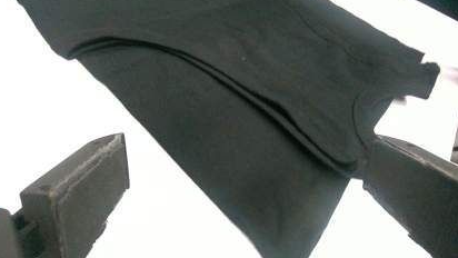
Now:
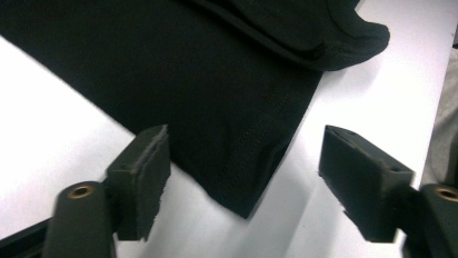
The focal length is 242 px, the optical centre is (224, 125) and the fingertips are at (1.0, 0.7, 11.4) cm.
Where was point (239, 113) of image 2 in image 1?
[289, 199]
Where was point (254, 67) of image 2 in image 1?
[300, 163]
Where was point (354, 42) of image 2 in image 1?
[375, 163]
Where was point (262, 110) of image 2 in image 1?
[306, 200]
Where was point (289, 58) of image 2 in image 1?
[328, 163]
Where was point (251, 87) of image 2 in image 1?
[298, 179]
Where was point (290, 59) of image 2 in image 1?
[329, 165]
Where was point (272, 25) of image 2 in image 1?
[316, 134]
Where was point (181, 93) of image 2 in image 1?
[247, 175]
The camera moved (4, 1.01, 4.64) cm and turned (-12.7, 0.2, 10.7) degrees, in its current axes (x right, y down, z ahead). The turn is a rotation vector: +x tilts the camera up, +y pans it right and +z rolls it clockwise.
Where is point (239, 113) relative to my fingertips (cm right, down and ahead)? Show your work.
Match in image 1: (289, 199)
Lens distortion: small
Corrected for the turn = (289, 199) rotated by (12.7, -0.2, -10.7) degrees = (293, 131)
Shift in x = 293 - 239 = 54 px
Pixels from centre = 293 - 224 = 69 px
Depth = (focal length * move right - pixels from centre * move ahead) / shift = (242 * 4 - 69 * 4.64) / 54 = (968 - 320.16) / 54 = 647.84 / 54 = 12.0 cm
Right of the camera = (x - centre x) * depth / focal length = (239 - 224) * 12.0 / 242 = 0.7 cm
Down from the camera = (y - centre y) * depth / focal length = (113 - 125) * 12.0 / 242 = -0.6 cm
From the fingertips = (right, down, depth) - fingertips = (0.7, -0.6, 12.0) - (1.0, 0.7, 11.4) = (-0.3, -1.3, 0.6) cm
Between the fingers? maybe
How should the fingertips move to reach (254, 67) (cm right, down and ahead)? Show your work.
Match in image 1: (300, 163)
Lens distortion: small
Corrected for the turn = (300, 163) rotated by (12.7, -0.2, -10.7) degrees = (300, 95)
Shift in x = 300 - 254 = 46 px
Pixels from centre = 300 - 224 = 76 px
Depth = (focal length * move right - pixels from centre * move ahead) / shift = (242 * 4 - 76 * 4.64) / 46 = (968 - 352.64) / 46 = 615.36 / 46 = 13.4 cm
Right of the camera = (x - centre x) * depth / focal length = (254 - 224) * 13.4 / 242 = 1.7 cm
Down from the camera = (y - centre y) * depth / focal length = (67 - 125) * 13.4 / 242 = -3.2 cm
From the fingertips = (right, down, depth) - fingertips = (1.7, -3.2, 13.4) - (1.0, 0.7, 11.4) = (0.7, -3.9, 2.0) cm
Between the fingers? no
